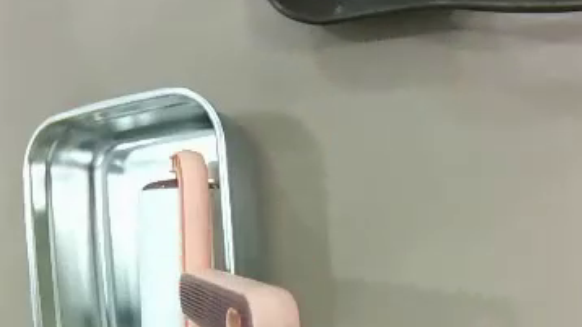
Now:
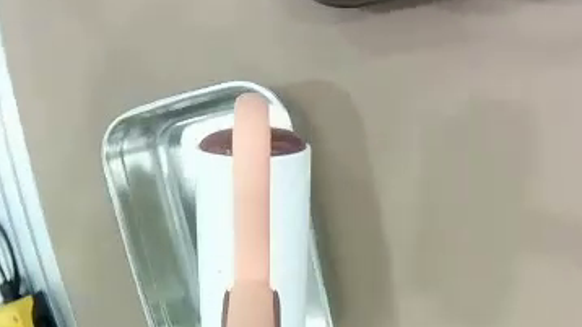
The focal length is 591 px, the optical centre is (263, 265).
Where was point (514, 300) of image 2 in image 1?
out of view
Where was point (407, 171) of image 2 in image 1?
[363, 229]
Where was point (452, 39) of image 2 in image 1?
[435, 76]
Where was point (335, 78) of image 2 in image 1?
[295, 112]
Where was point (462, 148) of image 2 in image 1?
[433, 207]
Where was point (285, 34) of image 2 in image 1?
[248, 58]
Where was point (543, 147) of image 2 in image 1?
[533, 214]
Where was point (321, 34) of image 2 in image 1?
[286, 60]
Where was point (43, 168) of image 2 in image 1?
out of view
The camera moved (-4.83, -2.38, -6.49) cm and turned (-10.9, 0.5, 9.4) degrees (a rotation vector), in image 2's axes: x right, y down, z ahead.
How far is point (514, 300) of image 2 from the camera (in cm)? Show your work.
In image 1: out of view, so can't triangulate
Estimated depth ≈ 35.1 cm
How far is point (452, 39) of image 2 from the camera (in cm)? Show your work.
In image 1: (435, 76)
Lens distortion: too large to triangulate
Estimated depth ≈ 31.5 cm
